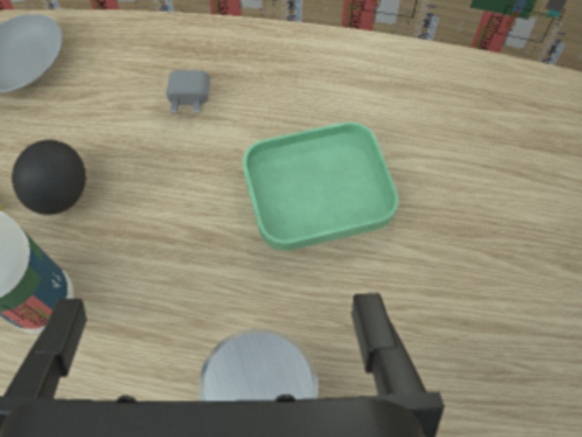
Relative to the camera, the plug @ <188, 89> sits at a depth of 53.5 cm.
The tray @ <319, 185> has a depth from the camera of 51.7 cm.
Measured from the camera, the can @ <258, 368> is 34.3 cm away.
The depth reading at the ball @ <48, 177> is 45.2 cm.
